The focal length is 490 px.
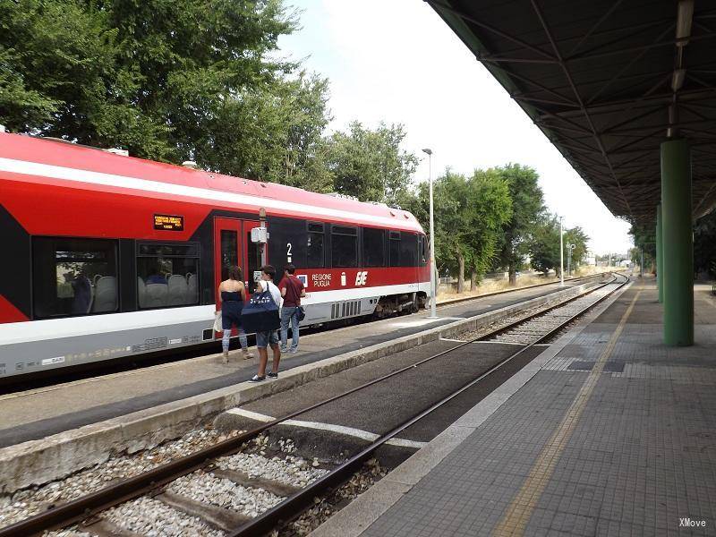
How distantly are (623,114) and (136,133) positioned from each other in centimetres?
1230

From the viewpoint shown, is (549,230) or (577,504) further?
(549,230)

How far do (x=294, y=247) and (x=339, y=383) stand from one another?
4.71 meters

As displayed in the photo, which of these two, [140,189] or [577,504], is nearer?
[577,504]

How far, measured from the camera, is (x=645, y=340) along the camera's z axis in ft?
37.0

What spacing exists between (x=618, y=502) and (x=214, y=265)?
25.5ft

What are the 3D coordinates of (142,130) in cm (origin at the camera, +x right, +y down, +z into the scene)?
(-614, -395, 1408)

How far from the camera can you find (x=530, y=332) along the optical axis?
1427 cm

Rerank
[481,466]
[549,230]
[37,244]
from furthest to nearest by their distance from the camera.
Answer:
1. [549,230]
2. [37,244]
3. [481,466]

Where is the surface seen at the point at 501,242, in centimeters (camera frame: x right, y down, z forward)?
(1548, -275, 5316)

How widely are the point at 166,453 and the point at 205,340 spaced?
4.06 metres

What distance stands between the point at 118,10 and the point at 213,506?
15013 millimetres

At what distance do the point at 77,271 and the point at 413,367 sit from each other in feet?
19.0

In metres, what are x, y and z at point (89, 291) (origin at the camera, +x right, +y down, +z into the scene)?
(-4.11, 0.35, 7.53)

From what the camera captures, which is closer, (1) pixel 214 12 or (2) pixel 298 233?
(2) pixel 298 233

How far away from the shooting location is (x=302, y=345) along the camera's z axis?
426 inches

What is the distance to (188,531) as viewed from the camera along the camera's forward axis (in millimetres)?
3783

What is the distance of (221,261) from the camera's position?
31.7 feet

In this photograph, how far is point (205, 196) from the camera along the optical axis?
9.51 meters

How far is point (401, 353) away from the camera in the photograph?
10.6m

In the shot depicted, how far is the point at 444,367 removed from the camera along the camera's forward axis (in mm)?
9227

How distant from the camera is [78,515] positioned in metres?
3.96

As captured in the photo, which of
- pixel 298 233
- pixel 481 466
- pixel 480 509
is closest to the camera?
pixel 480 509
